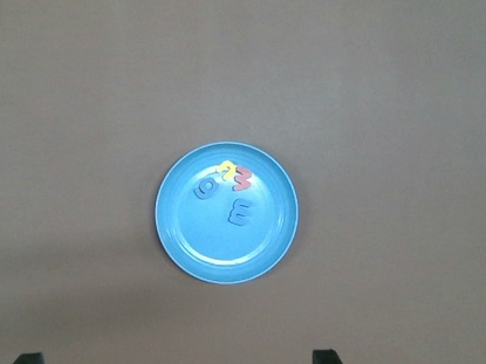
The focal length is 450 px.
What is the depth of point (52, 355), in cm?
65.1
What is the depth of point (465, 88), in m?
0.652
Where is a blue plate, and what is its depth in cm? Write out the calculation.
Location: (226, 205)
Edges: (156, 213), (298, 213)
Span in pixels = 298 - 156 = 142 px
Actual span ≈ 19.6 cm
Distance from the camera = focal length * actual span / span in pixels = 450 * 19.6 / 142 = 62.1 cm
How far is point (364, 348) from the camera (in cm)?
66.6
